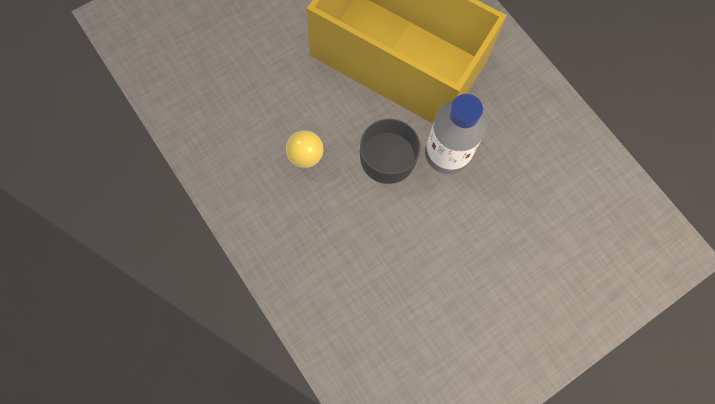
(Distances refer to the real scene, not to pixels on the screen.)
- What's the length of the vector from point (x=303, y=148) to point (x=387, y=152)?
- approx. 3.9 inches
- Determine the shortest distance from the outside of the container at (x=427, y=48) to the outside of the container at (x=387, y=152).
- approx. 1.2 inches
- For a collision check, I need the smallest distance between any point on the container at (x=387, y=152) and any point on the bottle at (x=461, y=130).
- approx. 0.4 inches
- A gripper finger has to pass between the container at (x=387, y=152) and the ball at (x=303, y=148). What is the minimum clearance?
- approx. 1.5 inches
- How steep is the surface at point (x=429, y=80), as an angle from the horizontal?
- approx. 89 deg
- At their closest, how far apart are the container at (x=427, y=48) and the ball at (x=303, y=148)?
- approx. 3.5 inches
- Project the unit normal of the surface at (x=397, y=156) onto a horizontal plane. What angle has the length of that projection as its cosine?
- approx. 90 deg
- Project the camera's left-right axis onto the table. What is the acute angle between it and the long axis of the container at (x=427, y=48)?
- approx. 31 deg
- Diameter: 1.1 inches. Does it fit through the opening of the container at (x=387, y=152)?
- yes
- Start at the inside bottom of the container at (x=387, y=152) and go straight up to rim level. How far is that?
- approx. 1.2 inches
